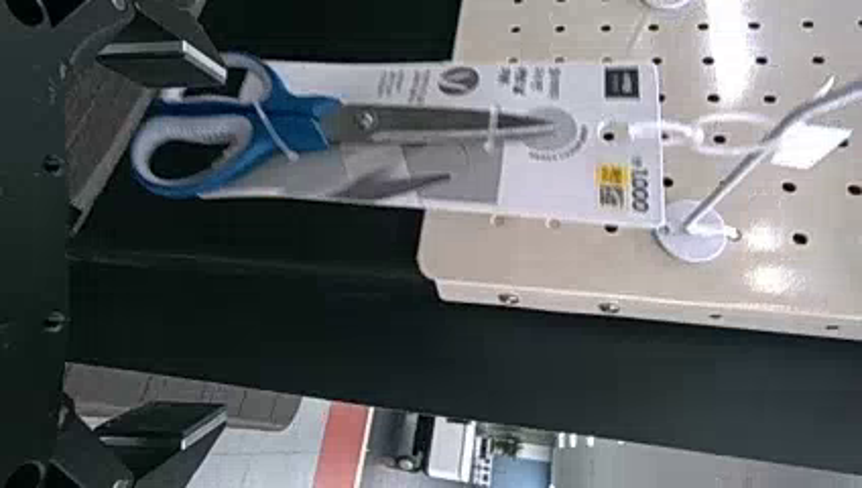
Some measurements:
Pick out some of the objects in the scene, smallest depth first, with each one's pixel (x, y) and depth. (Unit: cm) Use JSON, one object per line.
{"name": "blue scissors", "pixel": [279, 120], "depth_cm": 17.5}
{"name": "beige pegboard panel", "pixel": [795, 267], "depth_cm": 20.5}
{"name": "metal display hook", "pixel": [694, 230], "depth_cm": 21.4}

